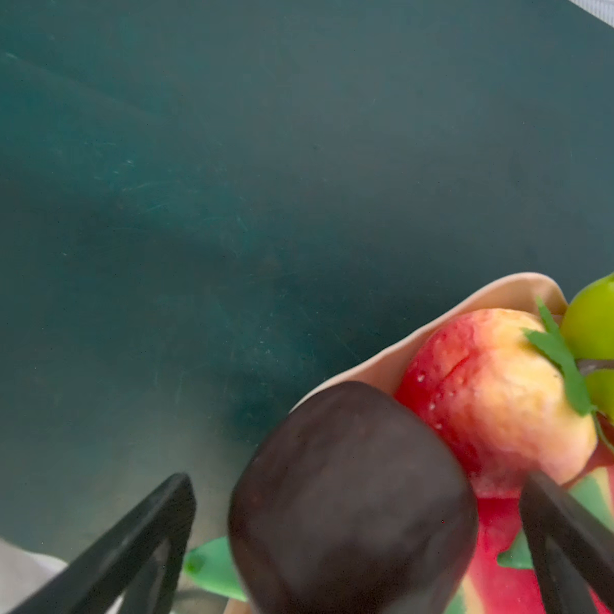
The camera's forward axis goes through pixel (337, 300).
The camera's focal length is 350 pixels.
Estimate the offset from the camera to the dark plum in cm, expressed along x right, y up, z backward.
(-0.1, -4.6, -7.2)
